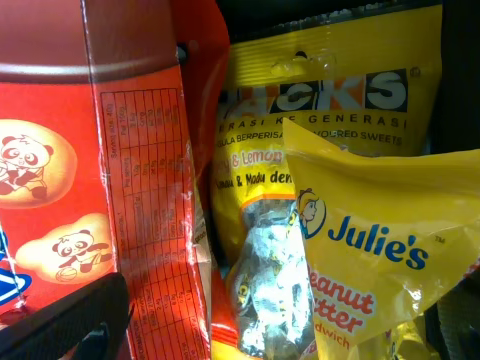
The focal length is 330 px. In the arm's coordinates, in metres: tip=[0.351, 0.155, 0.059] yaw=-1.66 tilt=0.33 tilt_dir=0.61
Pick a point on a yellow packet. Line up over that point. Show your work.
Yellow packet: at (407, 218)
Where the gripper would land: (292, 265)
Gap right in the image: about 0.031 m
Gap up in the image: about 0.030 m
Image right, in the arm's axes = (cos(yaw), sin(yaw)) = (cos(-1.66), sin(-1.66)) = (-0.089, -0.996)
Image up, in the arm's axes = (-sin(yaw), cos(yaw)) = (0.996, -0.089)
Move = gap right * image right + gap up * image up = 0.031 * (-0.089, -0.996) + 0.030 * (0.996, -0.089) = (0.027, -0.034) m
New position = tip + move = (0.351, 0.155) + (0.027, -0.034) = (0.378, 0.121) m
Length of the move = sqrt(0.027^2 + (-0.034)^2) = 0.043 m
Lined up before moving (within 0.02 m)? 0.043 >= 0.02, so no
